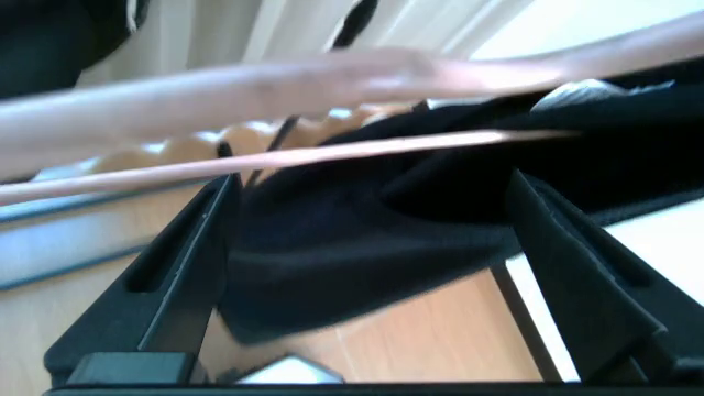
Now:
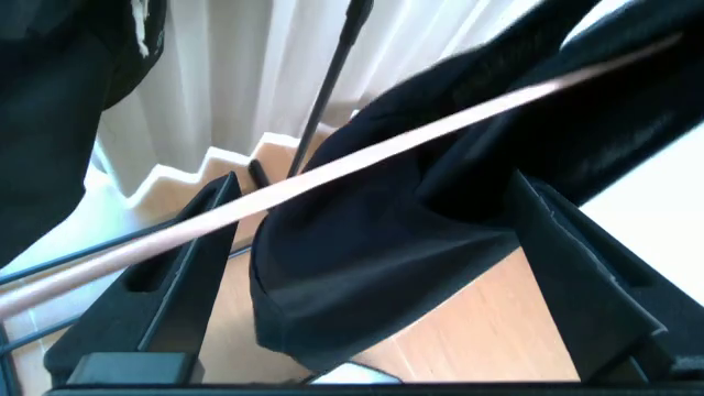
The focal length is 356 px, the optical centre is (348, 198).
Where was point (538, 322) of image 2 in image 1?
[476, 334]
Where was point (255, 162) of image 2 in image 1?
[225, 144]
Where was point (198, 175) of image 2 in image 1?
[163, 144]
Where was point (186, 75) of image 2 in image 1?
[165, 46]
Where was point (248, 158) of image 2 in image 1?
[217, 139]
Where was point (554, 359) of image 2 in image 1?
[486, 369]
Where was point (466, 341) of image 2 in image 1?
[409, 345]
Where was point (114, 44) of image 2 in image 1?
[101, 16]
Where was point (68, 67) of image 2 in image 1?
[48, 36]
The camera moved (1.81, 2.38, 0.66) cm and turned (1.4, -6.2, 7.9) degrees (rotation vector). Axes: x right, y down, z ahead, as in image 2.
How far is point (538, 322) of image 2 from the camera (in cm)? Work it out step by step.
Match in image 1: (476, 334)
Lens distortion: small
Without the rotation = (476, 334) rotated by (-1.4, 6.2, -7.9) degrees = (542, 328)
Parallax in y = 328 - 322 = 6 px, too small to triangulate
Depth ≈ 135.9 cm
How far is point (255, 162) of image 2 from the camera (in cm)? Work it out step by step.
Match in image 1: (225, 144)
Lens distortion: small
Without the rotation = (225, 144) rotated by (-1.4, 6.2, -7.9) degrees = (262, 169)
Parallax in x = 262 - 255 = 7 px, too small to triangulate
Depth ≈ 128.1 cm
